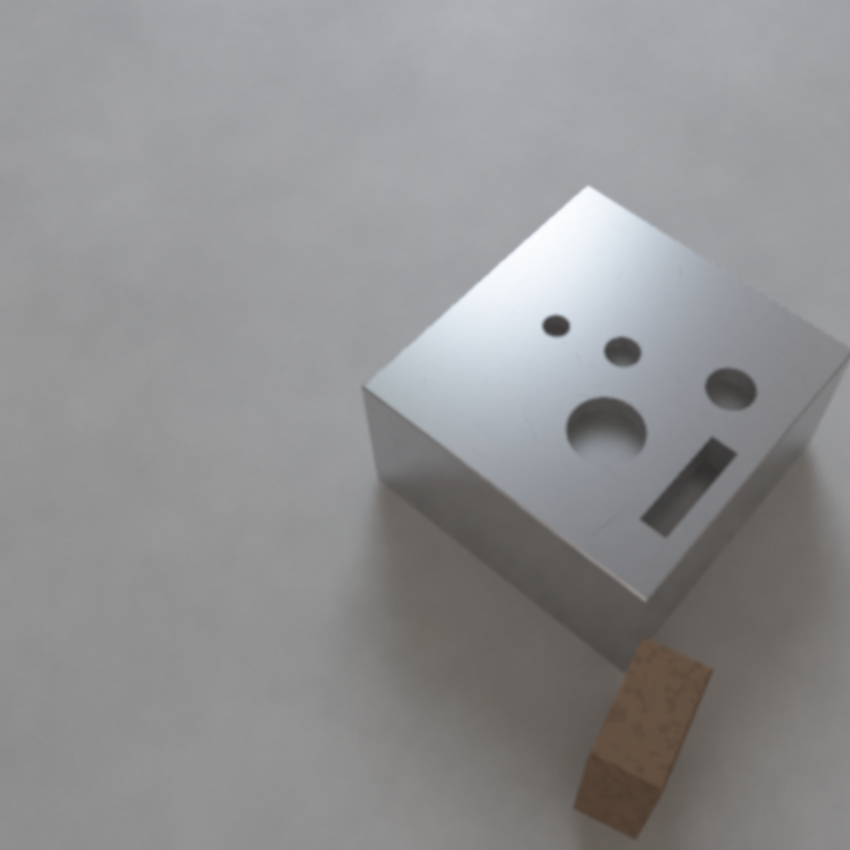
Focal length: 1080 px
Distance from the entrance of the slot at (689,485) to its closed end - 1.3 cm
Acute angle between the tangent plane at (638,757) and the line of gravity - 90 deg
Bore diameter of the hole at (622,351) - 1.1 cm
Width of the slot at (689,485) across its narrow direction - 0.8 cm
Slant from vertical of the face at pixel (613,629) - 0 deg
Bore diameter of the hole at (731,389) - 1.4 cm
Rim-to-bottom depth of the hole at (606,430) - 0.7 cm
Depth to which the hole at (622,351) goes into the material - 0.5 cm
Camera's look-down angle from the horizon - 58 deg
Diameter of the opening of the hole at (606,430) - 2.2 cm
